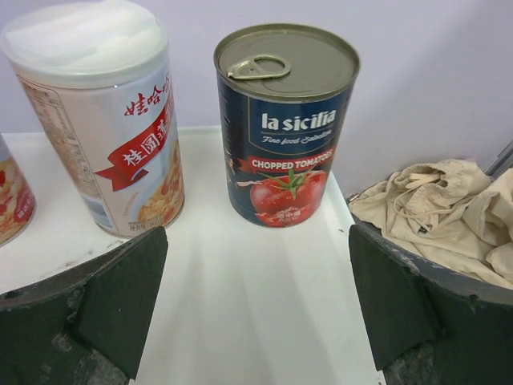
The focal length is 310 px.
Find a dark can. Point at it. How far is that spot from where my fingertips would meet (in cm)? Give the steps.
Where the fingertips would meet: at (256, 232), depth ~ 14.9 cm
Dark can: at (287, 75), depth ~ 15.4 cm
Forward = object depth - fingertip depth = 15.4 - 14.9 = 0.5 cm
Right of the fingertips ~ 1.5 cm
Down from the fingertips ~ -7.6 cm
Distance = sqrt(forward**2 + right**2 + down**2) = sqrt(0.5**2 + 1.5**2 + (-7.6)**2) = 7.8 cm
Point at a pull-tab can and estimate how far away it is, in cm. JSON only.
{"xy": [17, 196], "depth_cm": 18.8}
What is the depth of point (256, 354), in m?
0.166
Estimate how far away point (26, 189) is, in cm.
19.7
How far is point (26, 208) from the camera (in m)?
0.197
